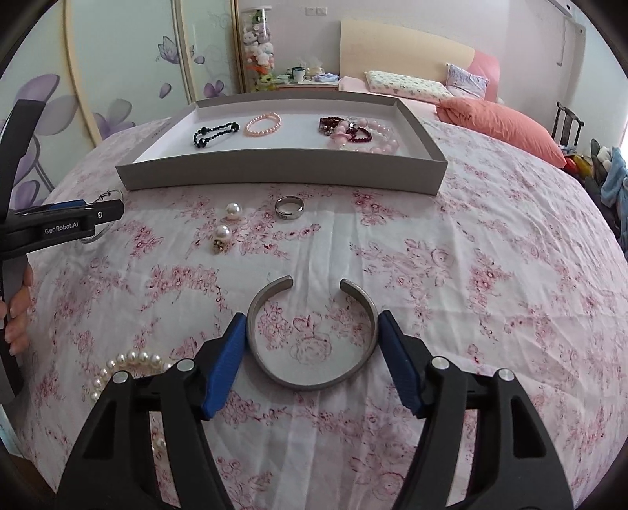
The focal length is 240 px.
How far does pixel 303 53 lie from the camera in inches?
59.20

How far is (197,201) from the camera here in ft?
0.61

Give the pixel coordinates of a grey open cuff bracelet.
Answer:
(314, 383)

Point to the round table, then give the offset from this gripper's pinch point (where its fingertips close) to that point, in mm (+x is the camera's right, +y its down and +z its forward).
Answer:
[510, 314], offset (130, 3, -11)

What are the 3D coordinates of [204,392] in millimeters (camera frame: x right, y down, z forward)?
(-36, 45, 64)

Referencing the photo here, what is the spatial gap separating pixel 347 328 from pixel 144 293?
130 millimetres

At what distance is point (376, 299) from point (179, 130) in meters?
0.34

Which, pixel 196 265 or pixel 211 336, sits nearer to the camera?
pixel 211 336

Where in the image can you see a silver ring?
(289, 207)

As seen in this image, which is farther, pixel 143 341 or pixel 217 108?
pixel 217 108

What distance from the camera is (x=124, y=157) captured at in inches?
7.51

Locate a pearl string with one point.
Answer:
(133, 362)

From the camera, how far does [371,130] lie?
26.5 centimetres

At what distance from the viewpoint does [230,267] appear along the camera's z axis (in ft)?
0.47

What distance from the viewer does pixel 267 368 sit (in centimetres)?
10.5

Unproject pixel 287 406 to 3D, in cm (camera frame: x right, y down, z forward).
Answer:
(-1.2, 7.0, 9.5)

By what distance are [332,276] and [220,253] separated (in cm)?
7.4

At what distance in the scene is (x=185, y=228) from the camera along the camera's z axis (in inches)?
6.53

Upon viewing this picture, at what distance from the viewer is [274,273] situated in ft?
0.47

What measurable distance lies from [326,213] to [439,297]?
96mm

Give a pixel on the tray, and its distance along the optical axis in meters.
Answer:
(283, 174), 0.186 meters
